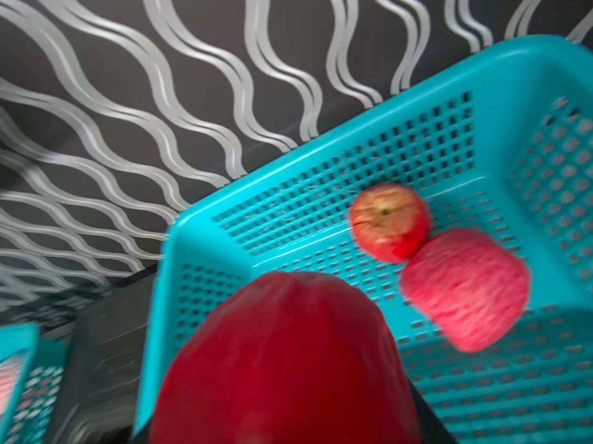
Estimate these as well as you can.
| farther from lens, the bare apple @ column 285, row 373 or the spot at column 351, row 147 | the spot at column 351, row 147 |
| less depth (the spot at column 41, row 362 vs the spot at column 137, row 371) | the spot at column 137, row 371 |
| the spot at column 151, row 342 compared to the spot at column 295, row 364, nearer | the spot at column 295, row 364 |
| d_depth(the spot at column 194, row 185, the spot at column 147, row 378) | 2.7 in |
